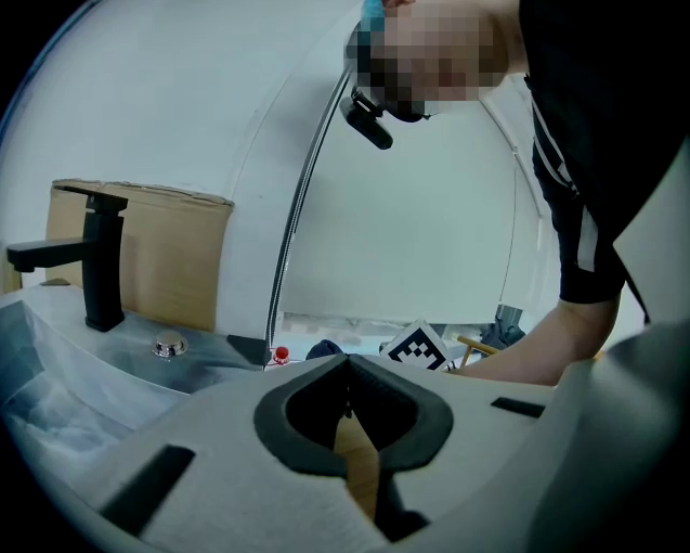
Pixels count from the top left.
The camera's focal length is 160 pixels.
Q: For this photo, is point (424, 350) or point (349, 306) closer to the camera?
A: Point (424, 350).
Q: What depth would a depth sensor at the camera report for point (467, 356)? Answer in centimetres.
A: 51.6 cm.
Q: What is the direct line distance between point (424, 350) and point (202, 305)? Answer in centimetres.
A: 33.0 cm.
